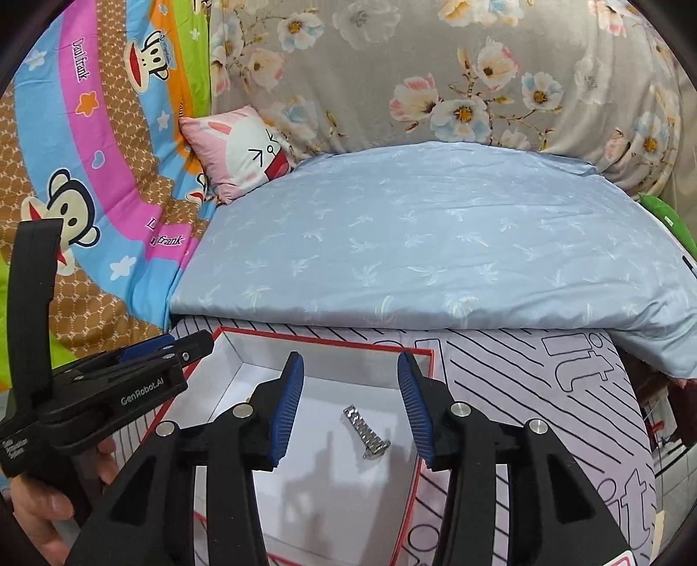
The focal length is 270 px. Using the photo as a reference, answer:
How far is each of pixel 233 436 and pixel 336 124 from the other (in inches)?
40.85

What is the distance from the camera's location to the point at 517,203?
1.553ft

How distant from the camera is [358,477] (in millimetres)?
189

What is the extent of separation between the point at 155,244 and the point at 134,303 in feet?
0.532

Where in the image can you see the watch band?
[364, 432]

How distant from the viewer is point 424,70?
0.638 m

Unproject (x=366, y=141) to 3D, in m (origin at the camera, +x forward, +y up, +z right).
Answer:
(0.900, 0.568, 0.062)

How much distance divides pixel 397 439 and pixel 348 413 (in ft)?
0.167

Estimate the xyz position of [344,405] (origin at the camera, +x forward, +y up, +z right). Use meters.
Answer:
(0.250, -0.111, -0.005)

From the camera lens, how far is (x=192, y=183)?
65.2 cm

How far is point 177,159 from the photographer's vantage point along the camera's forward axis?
0.619 m

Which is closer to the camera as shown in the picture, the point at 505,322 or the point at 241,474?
the point at 241,474

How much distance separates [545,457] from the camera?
5.0 cm

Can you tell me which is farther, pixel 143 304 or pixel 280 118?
pixel 280 118

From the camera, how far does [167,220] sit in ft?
1.783

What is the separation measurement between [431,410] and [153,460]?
8.8 centimetres

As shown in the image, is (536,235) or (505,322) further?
(536,235)

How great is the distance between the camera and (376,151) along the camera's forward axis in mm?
879
